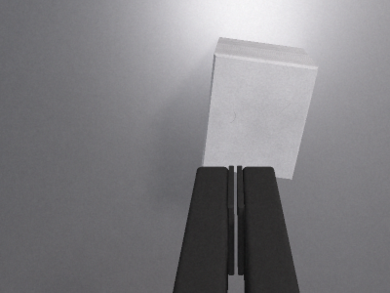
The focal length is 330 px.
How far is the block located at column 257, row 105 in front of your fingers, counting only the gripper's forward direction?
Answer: 2.8 inches
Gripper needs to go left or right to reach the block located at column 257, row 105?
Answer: Right
